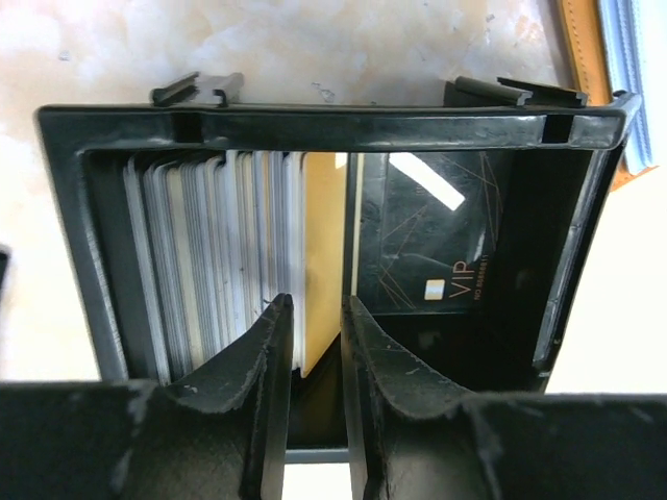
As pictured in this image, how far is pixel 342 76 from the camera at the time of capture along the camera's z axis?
175mm

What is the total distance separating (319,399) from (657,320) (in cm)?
19.1

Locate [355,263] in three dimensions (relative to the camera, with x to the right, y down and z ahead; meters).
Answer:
(0.010, 0.006, 0.207)

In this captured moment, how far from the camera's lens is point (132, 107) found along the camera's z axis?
0.10 meters

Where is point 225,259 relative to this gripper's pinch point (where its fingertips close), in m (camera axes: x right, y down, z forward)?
(-0.031, -0.016, 0.001)

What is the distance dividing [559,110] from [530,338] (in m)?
0.11

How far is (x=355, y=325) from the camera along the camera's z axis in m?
0.12

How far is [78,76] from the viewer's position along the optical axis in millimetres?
166

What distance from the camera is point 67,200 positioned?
0.357 ft

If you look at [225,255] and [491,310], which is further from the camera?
[491,310]

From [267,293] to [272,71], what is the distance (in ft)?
0.28

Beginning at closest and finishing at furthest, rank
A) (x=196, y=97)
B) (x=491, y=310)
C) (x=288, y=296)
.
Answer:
1. (x=196, y=97)
2. (x=288, y=296)
3. (x=491, y=310)

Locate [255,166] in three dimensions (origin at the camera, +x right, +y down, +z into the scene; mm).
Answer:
(-24, -26, 137)

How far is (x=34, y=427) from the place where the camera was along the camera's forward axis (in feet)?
0.10

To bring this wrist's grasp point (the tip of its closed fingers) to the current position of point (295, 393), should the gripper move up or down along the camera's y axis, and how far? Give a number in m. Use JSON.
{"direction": "down", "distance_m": 0.037}

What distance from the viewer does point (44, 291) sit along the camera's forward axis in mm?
205

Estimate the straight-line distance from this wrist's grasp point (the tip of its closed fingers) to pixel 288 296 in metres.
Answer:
0.01

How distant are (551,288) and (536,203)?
1.33 inches

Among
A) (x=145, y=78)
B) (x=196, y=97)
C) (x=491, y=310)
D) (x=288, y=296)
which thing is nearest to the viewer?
(x=196, y=97)

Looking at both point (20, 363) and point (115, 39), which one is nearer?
point (115, 39)

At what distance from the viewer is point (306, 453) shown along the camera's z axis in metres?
0.16

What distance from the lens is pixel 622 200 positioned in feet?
0.69

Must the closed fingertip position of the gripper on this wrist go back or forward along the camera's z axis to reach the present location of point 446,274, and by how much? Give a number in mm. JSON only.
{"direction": "forward", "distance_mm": 69}

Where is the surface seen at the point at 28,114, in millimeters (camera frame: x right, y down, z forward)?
(-120, -53, 170)

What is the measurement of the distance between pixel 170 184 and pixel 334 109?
0.06 meters

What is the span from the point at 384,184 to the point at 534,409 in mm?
167

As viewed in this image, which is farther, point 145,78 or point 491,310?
point 491,310
